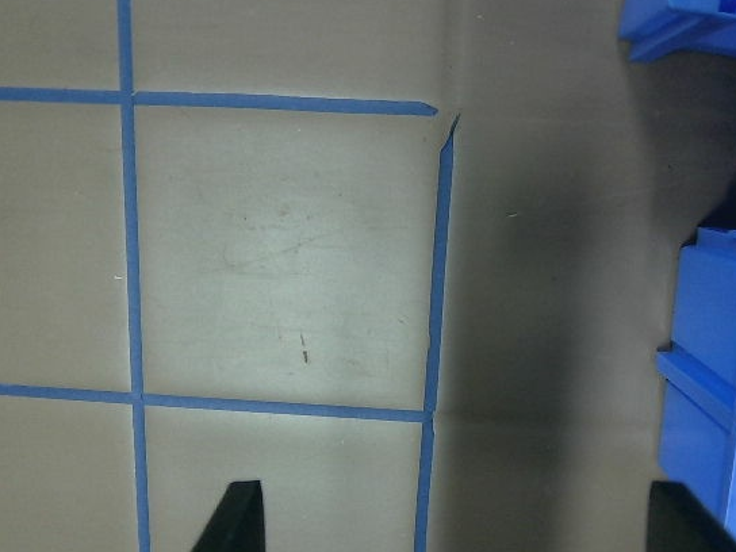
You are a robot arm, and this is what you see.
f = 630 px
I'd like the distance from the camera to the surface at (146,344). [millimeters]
The camera is separated from the surface at (146,344) by 514mm.
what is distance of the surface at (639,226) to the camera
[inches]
Along the camera's viewing axis, the surface at (639,226) is 18.0in out.
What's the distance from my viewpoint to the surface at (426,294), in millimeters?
From the lens, the surface at (426,294) is about 483mm away.
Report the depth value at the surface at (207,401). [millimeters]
Looking through the camera, the surface at (207,401) is about 517mm away.
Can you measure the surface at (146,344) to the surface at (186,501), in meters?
The actual distance between the surface at (146,344) and the surface at (186,501) is close to 0.140m.
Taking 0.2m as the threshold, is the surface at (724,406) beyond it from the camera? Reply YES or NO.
YES
